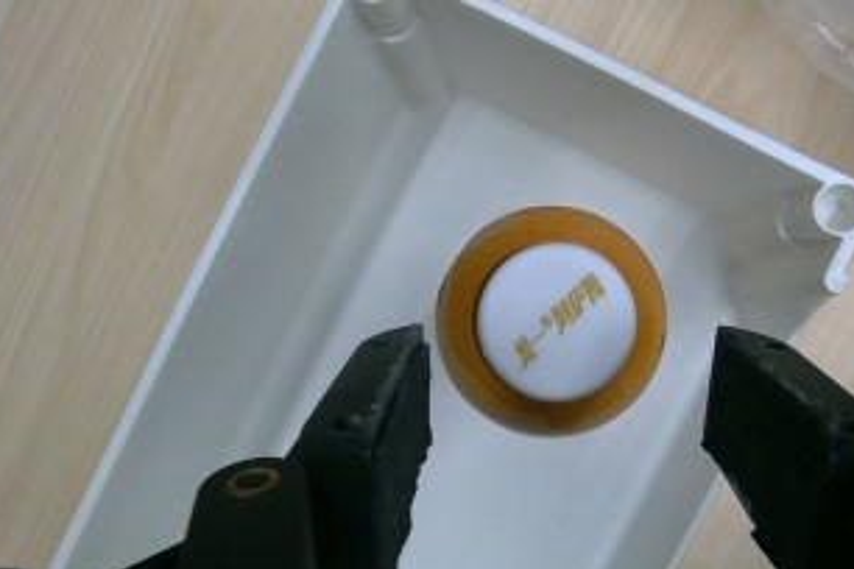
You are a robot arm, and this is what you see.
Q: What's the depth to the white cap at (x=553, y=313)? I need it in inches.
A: 4.4
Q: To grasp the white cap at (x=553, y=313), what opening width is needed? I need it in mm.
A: 29
